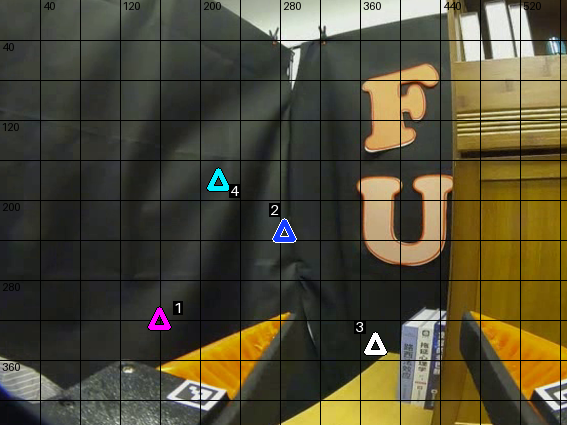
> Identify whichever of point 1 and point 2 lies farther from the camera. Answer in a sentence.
In this photo, of point 1 and point 2, the more distant one is point 2.
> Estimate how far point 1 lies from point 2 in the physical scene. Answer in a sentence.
The distance separating point 2 and point 1 is roughly 55.2 centimetres.
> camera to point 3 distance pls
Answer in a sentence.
The picture puts point 3 at a depth of 103.8 centimetres.
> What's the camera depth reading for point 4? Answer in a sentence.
Point 4 has a depth from the camera of 96.4 centimetres.
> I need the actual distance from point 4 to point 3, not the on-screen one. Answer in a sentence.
Measured in 3D, the distance from point 4 to point 3 is 79.4 centimetres.
